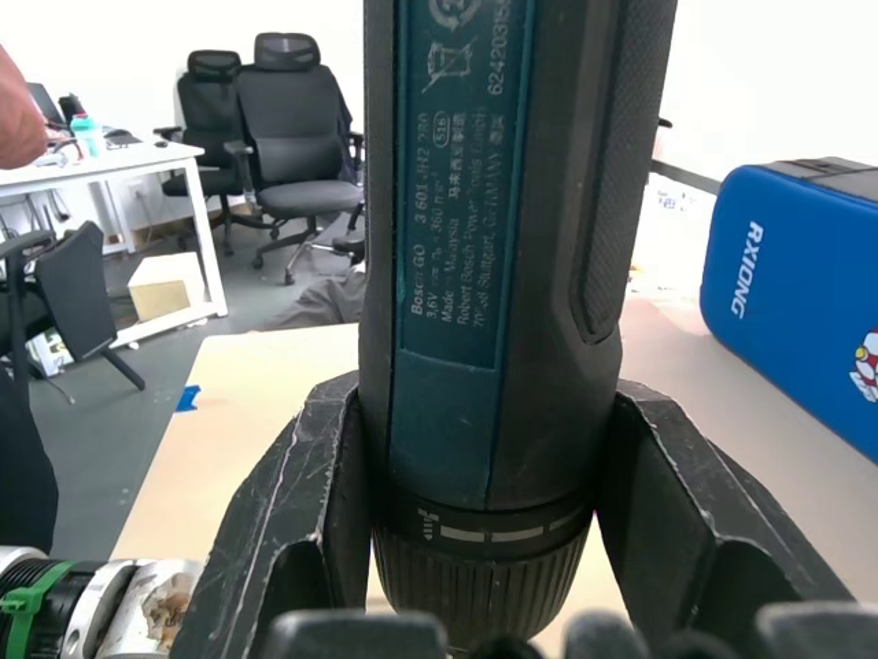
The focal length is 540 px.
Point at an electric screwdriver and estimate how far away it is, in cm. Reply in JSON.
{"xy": [513, 117], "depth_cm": 5.5}
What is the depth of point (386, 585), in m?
0.090
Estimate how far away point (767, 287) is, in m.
0.511
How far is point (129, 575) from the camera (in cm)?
25.4
